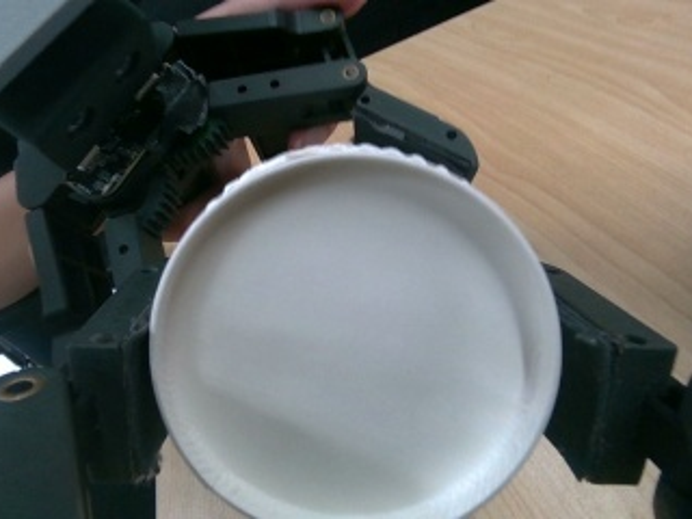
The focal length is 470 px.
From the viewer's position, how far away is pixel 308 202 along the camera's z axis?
0.069m

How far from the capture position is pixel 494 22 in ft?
1.462

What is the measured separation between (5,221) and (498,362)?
12.42 inches

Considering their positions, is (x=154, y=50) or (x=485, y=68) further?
(x=485, y=68)

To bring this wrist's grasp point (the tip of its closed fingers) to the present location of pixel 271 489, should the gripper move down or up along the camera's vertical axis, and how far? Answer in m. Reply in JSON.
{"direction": "down", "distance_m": 0.028}

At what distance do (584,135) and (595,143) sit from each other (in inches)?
0.42

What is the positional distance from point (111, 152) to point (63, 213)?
24 mm

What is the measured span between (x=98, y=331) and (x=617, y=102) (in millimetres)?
326

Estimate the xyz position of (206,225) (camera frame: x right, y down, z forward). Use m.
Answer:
(-0.020, -0.005, 0.067)

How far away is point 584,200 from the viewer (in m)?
0.248

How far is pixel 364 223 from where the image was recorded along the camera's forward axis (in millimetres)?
70

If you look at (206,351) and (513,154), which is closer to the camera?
(206,351)

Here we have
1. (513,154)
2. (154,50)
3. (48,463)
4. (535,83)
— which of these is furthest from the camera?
(535,83)

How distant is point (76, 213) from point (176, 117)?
43 mm

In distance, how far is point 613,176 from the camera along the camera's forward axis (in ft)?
0.836

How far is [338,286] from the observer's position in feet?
0.228

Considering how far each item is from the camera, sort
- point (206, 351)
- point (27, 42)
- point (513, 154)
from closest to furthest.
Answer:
point (206, 351), point (27, 42), point (513, 154)

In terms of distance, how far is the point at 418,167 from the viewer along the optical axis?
6.8 cm

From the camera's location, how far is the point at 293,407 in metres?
0.069

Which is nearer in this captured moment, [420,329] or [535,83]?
[420,329]

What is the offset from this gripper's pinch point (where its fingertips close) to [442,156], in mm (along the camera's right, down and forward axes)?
(29, -36, 24)

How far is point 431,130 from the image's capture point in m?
0.138

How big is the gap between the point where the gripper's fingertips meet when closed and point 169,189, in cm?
6.8

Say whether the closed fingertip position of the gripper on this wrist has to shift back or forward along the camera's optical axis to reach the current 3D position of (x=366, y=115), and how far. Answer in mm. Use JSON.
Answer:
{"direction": "forward", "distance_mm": 29}

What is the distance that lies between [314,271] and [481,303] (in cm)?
2.5

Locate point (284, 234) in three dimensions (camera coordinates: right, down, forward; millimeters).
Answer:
(-9, -4, 69)

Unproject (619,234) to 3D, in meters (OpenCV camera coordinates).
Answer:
(0.124, -0.011, 0.226)
